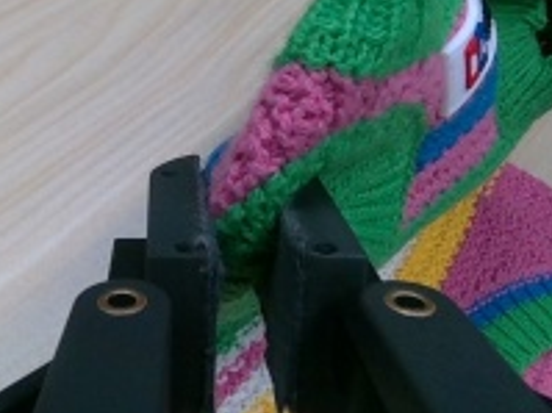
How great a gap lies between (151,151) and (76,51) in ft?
0.228

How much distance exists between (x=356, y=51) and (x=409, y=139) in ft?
0.111

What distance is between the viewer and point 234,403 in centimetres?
16.7

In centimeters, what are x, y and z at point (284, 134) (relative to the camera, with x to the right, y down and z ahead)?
(0.1, -1.1, 9.0)

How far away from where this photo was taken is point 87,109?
0.237 m

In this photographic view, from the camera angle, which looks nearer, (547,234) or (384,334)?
(384,334)

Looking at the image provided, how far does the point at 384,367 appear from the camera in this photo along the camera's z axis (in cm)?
6.7

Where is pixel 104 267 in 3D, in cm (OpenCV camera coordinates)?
(-5.7, 2.0, 19.5)

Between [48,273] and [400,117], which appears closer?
[400,117]

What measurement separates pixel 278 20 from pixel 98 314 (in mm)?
253

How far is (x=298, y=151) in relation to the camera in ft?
0.300

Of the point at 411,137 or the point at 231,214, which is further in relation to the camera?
the point at 411,137

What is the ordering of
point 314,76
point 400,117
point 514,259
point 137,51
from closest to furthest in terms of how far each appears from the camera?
point 314,76 → point 400,117 → point 514,259 → point 137,51

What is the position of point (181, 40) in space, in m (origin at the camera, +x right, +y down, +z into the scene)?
(-0.044, -0.078, 0.275)

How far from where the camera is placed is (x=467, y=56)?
12.0cm

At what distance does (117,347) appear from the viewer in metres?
0.064

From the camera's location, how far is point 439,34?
0.106m

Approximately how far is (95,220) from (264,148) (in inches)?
5.14

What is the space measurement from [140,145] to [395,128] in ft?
0.463

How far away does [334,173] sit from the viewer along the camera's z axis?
0.334 ft

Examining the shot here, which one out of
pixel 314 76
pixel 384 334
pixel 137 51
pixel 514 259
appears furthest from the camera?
pixel 137 51

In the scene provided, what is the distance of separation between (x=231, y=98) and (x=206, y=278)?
18.6 centimetres

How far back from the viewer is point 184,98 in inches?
9.90
